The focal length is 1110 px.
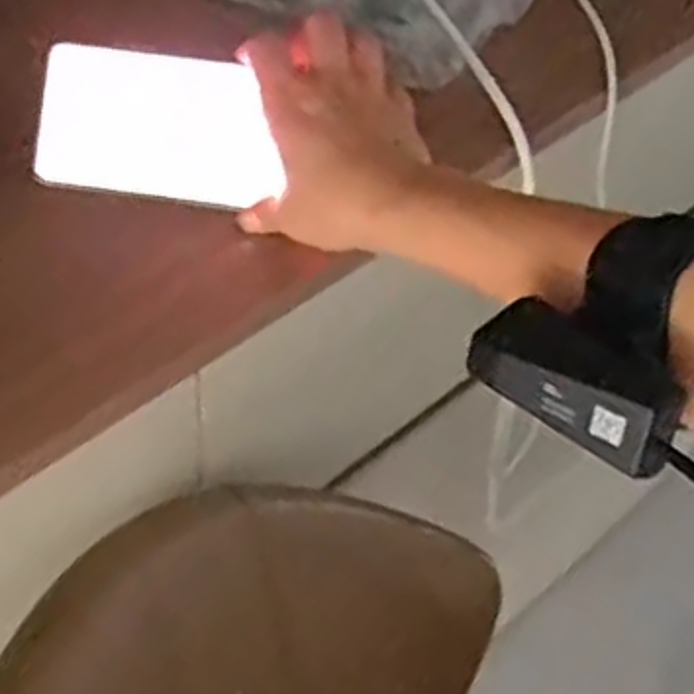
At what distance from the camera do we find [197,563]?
57.9 centimetres

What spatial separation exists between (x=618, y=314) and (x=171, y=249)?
0.24 m

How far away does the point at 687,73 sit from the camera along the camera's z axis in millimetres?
945

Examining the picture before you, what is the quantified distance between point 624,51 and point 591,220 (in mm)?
585

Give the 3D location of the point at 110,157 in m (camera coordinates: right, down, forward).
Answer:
(-0.123, -0.098, 0.564)

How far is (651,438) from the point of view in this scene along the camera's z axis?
1.187 feet

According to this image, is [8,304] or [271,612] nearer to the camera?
[8,304]

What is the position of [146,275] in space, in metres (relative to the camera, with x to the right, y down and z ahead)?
(-0.099, -0.035, 0.539)

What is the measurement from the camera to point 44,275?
1.739ft

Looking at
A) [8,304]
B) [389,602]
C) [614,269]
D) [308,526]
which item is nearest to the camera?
[614,269]

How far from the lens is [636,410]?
359 mm

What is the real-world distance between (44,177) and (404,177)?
0.21 metres

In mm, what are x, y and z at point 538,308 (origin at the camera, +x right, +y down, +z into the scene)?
(66, -14, 392)

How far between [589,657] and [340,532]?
0.73 m

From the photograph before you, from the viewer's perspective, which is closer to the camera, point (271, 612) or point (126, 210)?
point (126, 210)

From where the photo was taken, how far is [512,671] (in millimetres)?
1288

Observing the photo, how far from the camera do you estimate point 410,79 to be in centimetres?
64.5

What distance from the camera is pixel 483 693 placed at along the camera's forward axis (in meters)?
1.29

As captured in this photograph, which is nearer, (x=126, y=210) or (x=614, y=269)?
(x=614, y=269)

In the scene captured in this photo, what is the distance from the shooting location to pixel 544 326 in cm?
39.0

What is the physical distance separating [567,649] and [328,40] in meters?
0.93

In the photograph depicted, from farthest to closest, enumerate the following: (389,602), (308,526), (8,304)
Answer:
(389,602) > (308,526) > (8,304)
